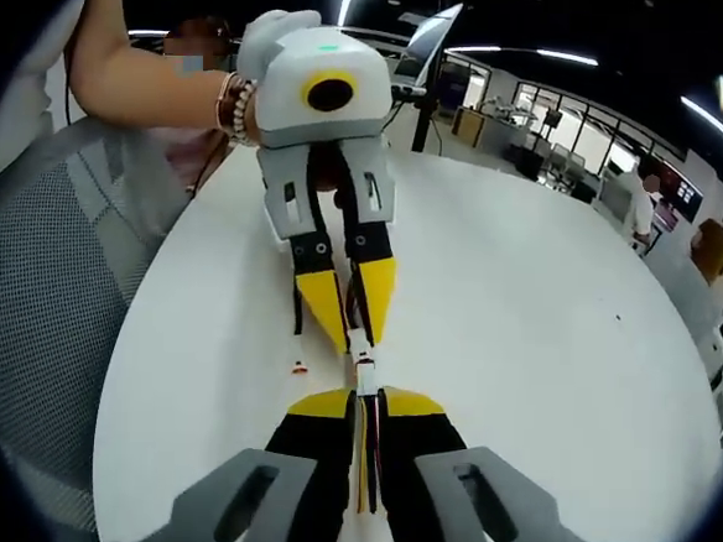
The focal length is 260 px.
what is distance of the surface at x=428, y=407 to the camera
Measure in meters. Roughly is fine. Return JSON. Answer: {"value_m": 0.08}
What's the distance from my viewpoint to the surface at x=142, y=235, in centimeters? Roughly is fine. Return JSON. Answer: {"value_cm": 21}
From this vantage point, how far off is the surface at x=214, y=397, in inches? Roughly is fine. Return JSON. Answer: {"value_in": 5}
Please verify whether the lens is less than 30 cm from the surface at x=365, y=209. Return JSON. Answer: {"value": true}
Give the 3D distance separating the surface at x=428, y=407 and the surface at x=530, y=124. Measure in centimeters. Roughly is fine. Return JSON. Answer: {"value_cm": 571}
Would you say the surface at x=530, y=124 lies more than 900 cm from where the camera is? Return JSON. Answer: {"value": false}
